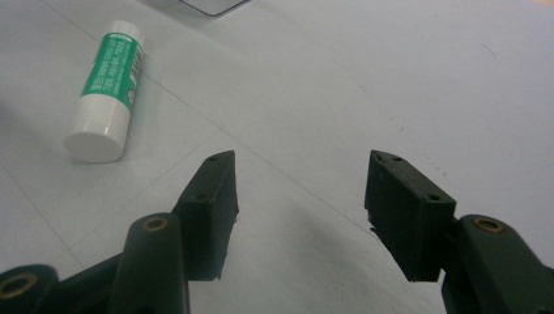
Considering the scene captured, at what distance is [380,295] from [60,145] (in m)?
0.180

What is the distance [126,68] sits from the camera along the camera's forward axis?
16.3cm

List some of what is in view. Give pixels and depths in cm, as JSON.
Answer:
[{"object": "glue stick", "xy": [109, 89], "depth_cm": 14.8}]

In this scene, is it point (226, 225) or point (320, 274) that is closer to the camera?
point (226, 225)

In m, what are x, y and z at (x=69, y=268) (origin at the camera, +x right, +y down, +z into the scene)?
(-0.088, 0.048, 0.121)

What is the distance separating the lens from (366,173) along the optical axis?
15.3 centimetres

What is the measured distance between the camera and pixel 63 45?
208 mm

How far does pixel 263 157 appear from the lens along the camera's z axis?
156 millimetres

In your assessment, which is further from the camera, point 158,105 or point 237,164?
point 158,105

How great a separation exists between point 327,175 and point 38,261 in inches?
5.42

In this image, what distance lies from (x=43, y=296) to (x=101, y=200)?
3.79 inches

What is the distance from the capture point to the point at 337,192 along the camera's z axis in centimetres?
14.5

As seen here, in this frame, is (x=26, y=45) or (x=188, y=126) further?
(x=26, y=45)

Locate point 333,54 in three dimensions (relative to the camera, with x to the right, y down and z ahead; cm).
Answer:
(4.2, -7.6, 21.0)

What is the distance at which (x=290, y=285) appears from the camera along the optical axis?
120mm

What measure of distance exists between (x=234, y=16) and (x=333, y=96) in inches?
4.64

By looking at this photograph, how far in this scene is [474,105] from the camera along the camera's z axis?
185 millimetres

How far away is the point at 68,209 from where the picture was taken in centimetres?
13.5
